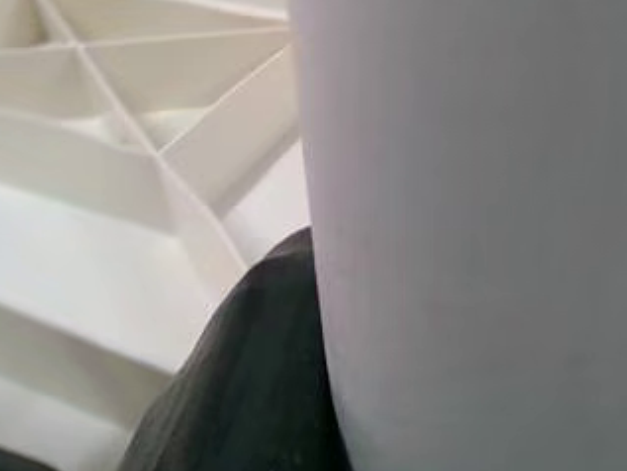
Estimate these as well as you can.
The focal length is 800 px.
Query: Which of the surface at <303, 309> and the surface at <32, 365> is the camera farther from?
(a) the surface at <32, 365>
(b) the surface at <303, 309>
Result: a
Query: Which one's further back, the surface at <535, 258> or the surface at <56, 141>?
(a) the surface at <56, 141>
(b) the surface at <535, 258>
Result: a
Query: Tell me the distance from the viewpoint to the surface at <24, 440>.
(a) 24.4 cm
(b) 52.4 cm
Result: a
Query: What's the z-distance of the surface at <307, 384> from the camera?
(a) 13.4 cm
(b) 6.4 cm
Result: b
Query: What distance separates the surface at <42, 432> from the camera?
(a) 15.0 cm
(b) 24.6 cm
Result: b
